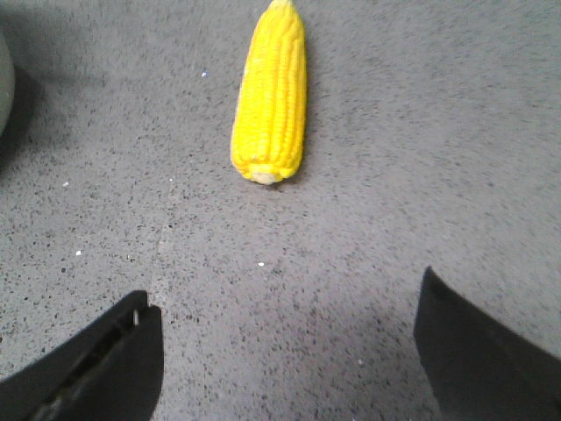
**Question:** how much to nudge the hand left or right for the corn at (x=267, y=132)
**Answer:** left 1.1 cm

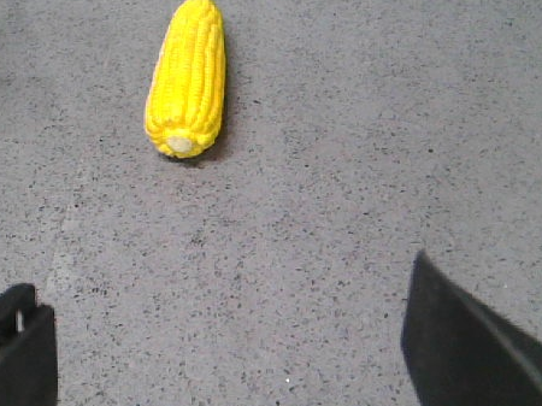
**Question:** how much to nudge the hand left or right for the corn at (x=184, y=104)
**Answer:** left 2.4 cm

